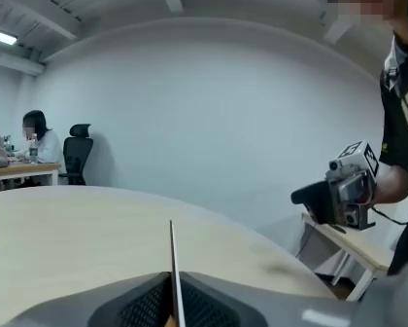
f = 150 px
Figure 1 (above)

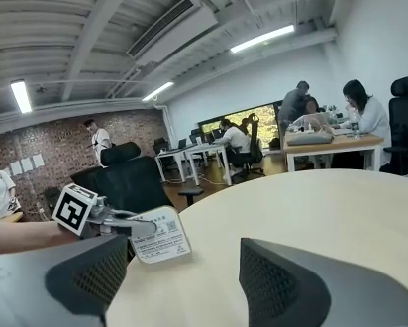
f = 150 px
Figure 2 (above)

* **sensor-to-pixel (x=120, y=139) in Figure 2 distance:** 12.9 ft.
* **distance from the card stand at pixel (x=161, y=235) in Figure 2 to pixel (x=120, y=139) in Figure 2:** 14.6 ft.
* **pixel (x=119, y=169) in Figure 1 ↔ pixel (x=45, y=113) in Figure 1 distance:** 6.3 ft.
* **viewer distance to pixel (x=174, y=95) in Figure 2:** 14.2 ft.
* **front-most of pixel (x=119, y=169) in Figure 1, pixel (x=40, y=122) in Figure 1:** Pixel (x=40, y=122) in Figure 1.
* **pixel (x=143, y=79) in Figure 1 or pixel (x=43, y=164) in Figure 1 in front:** Pixel (x=43, y=164) in Figure 1.
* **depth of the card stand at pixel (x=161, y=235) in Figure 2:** 0.9 ft.
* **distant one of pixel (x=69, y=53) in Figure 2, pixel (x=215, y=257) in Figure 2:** Pixel (x=69, y=53) in Figure 2.
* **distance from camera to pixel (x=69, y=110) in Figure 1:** 5.2 ft.
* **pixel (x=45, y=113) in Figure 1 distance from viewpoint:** 5.3 ft.
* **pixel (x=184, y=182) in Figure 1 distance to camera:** 4.9 ft.
